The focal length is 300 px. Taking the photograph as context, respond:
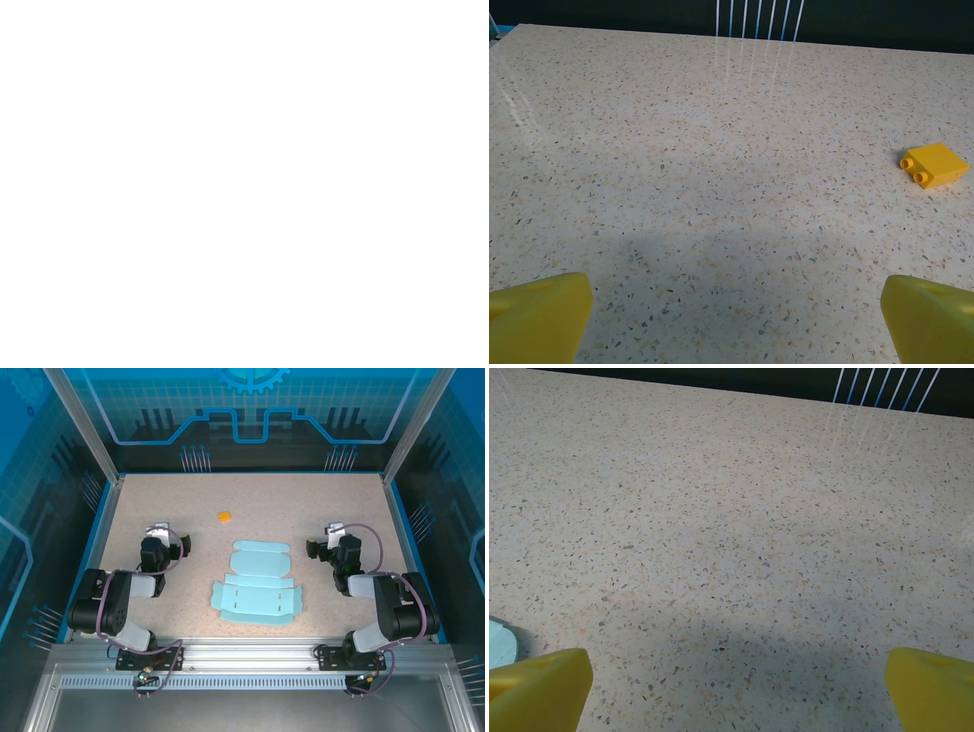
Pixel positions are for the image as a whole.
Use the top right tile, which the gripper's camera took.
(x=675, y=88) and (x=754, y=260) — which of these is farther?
(x=675, y=88)

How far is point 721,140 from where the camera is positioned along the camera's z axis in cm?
25.9

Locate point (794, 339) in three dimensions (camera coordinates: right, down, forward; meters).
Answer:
(0.033, 0.084, 0.156)

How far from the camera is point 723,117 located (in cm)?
28.1

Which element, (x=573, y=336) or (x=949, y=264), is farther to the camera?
(x=949, y=264)

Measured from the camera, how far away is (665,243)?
18.8cm

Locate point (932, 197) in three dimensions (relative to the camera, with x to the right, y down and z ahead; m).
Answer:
(0.158, 0.013, 0.230)

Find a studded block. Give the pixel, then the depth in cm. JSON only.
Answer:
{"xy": [936, 165], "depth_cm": 23.2}

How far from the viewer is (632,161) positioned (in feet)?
0.77

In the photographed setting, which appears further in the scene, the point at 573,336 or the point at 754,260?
the point at 754,260

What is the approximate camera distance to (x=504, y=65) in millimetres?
316

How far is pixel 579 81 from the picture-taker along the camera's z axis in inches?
12.03

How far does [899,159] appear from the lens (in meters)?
0.26

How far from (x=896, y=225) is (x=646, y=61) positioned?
305 millimetres

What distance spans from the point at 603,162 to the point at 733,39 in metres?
0.26

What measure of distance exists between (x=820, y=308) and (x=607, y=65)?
0.32 meters

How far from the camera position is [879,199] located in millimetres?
225

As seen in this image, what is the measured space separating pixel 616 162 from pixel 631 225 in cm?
6.2
